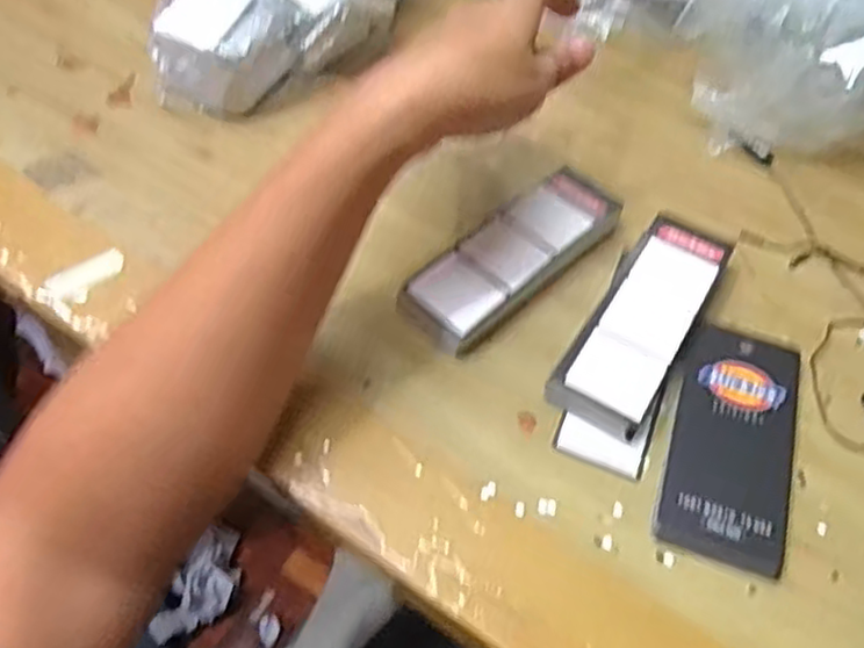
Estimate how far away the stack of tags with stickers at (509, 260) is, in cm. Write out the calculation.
Endpoints: (421, 328), (595, 183)
Real size ≈ 10.8 cm
Size in the image = √((595 − 421)² + (328 − 183)²) = 226 px
Focal length ≈ 800 px
Depth = focal length × real size / size in the image = 800 × 10.8 / 226 = 38.2 cm
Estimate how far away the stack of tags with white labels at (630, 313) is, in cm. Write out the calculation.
Endpoints: (688, 226), (587, 420)
Real size ≈ 10.0 cm
Size in the image = √((688 − 587)² + (420 − 226)²) = 219 px
Depth = focal length × real size / size in the image = 800 × 10.0 / 219 = 36.5 cm
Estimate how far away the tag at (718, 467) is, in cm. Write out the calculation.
Endpoints: (750, 336), (713, 559)
Real size ≈ 9.5 cm
Size in the image = √((750 − 713)² + (559 − 336)²) = 226 px
Depth = focal length × real size / size in the image = 800 × 9.5 / 226 = 33.6 cm
